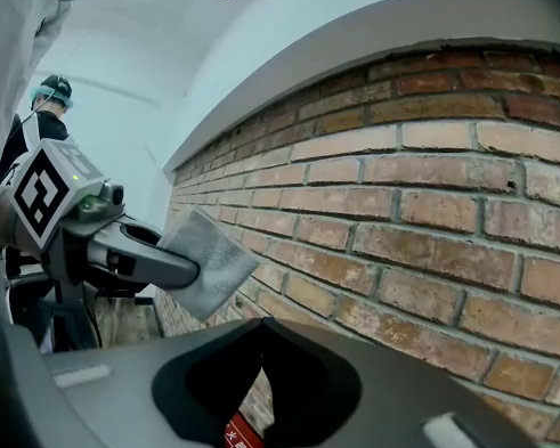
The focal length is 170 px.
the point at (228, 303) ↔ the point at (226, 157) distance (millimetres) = 568
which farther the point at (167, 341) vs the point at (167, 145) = point at (167, 145)
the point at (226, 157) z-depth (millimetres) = 685
